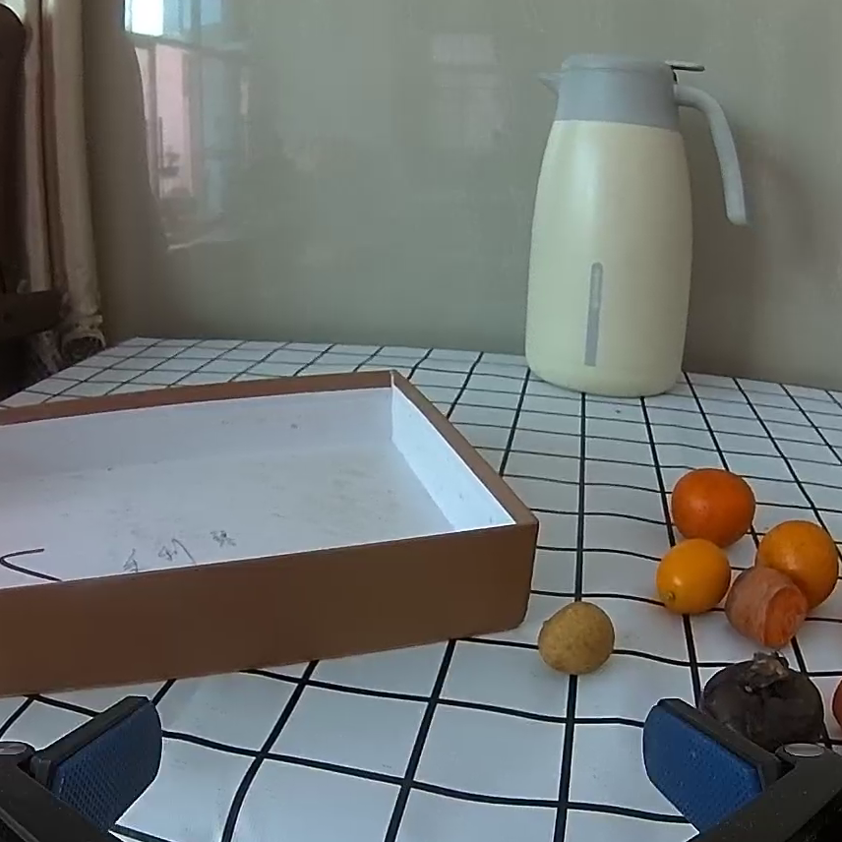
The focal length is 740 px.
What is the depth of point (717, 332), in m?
0.631
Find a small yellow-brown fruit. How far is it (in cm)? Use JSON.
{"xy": [577, 635], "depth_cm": 24.8}
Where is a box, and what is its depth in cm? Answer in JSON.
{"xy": [206, 528], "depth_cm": 35.2}
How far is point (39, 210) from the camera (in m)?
0.671
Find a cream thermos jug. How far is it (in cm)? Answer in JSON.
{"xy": [610, 226], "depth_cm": 49.3}
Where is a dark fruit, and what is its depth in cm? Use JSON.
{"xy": [774, 706], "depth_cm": 20.4}
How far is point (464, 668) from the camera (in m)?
0.263
